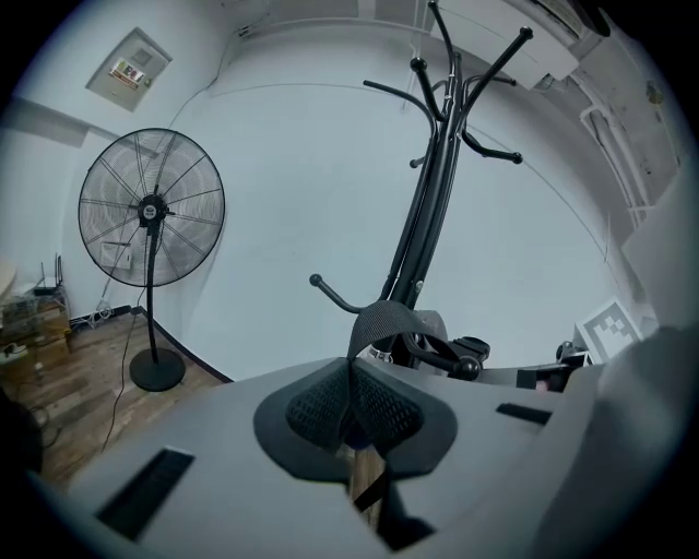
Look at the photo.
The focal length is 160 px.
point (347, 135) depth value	72.9 centimetres
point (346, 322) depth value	80.5 centimetres
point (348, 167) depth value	74.5 centimetres
